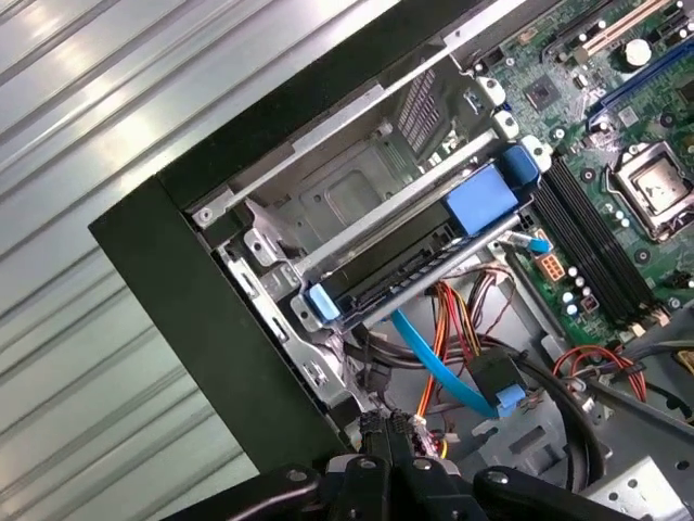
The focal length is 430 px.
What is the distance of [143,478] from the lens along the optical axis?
1.152 ft

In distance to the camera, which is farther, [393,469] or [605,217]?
[605,217]

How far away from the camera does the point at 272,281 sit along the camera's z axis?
0.622 ft

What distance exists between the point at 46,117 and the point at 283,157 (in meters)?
0.29

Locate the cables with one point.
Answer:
(434,364)

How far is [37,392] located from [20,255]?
114 millimetres

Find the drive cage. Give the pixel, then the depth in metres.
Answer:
[358,185], 0.344 metres

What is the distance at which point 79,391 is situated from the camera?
1.151 ft

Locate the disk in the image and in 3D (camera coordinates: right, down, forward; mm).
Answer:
(401, 255), at (25, -5, 193)

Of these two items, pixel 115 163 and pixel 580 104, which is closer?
pixel 580 104

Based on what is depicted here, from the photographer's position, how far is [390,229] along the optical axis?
0.19 meters

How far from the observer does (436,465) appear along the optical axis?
114 mm

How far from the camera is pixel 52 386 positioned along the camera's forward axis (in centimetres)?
35.1

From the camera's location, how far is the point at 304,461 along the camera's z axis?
6.90 inches

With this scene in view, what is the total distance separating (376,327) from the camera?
339mm

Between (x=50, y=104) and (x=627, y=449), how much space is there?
1.569 ft

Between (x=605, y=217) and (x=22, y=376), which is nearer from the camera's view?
(x=605, y=217)

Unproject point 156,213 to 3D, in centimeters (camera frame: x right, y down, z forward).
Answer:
(-7.7, -2.1, 17.4)

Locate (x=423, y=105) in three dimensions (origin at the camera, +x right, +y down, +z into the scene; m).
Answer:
(0.045, -0.095, 0.253)

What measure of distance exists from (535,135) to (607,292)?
13.2 cm
